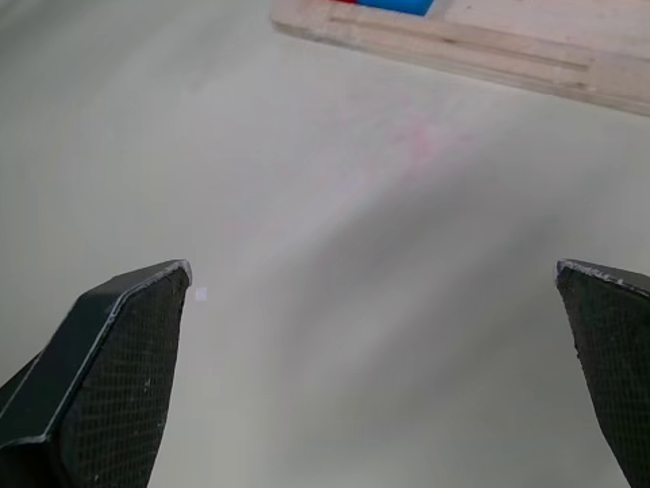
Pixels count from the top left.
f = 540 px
**Question:** Give the 3D distance separating pixel (450,383) and pixel (476,35). [cm] A rough figure will do. Don't use digits.
**Answer:** fourteen centimetres

**Question:** From the camera, how far is pixel (280,215), in cm? A rough figure will do. Don't use digits.
**Answer:** nineteen centimetres

**Question:** Need depth of pixel (265,275) from the camera. [cm] A rough figure will do. Don't use digits.
**Answer:** eighteen centimetres

**Question:** In terms of distance from the camera, does pixel (450,383) exceed pixel (84,72)? Answer yes or no.
**Answer:** no

**Question:** Tell me the distance from the viewpoint to pixel (476,35). [cm] A rough figure will do. Don't use digits.
**Answer:** twenty-one centimetres

**Question:** Let me know the depth of pixel (460,58). [cm] A rough figure will do. Don't use digits.
**Answer:** twenty centimetres

**Question:** Checking: how far is pixel (139,12) from pixel (84,72), in cm? A rough figure will do. Don't use digits.
**Answer:** four centimetres

**Question:** Where along the depth axis is pixel (139,12), counting from the camera, in cm? A rough figure will do. Don't use digits.
**Answer:** twenty-seven centimetres

